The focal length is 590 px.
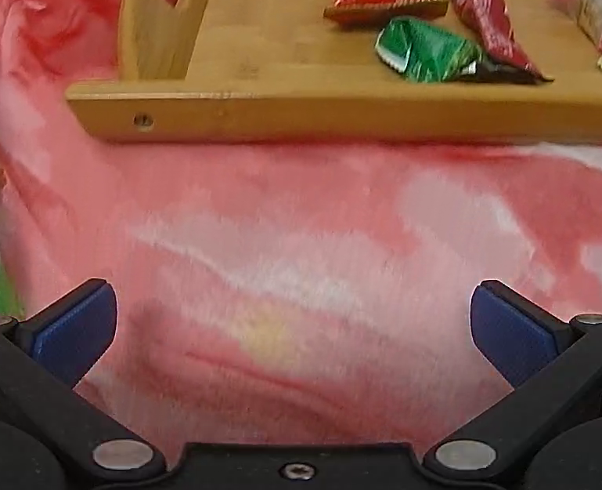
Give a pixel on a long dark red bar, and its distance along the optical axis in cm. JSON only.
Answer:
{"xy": [491, 18], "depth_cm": 27.4}

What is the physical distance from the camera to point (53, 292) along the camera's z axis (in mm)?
189

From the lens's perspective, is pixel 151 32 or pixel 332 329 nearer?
pixel 332 329

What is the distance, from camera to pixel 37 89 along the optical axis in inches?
10.39

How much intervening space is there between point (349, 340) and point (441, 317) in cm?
3.1

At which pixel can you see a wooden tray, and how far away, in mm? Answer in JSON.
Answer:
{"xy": [238, 109], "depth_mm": 220}

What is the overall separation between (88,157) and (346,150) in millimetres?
108

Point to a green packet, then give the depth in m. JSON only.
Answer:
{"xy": [423, 49], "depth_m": 0.241}

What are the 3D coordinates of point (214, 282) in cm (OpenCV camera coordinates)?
(-2.9, 1.3, 19.5)

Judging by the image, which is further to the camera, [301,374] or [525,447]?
[301,374]

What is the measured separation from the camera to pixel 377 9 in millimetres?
271

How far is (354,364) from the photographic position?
0.573 ft

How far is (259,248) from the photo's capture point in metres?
0.20

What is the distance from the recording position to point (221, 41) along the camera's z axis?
27.9 cm

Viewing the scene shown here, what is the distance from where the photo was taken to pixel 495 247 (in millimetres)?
204

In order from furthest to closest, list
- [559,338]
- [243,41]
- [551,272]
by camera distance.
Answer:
1. [243,41]
2. [551,272]
3. [559,338]

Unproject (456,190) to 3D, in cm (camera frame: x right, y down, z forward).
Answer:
(6.0, -2.0, 22.0)

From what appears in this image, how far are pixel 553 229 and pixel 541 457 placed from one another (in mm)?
165

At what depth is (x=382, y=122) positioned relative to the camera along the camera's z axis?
227 mm

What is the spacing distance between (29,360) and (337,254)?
13.1cm
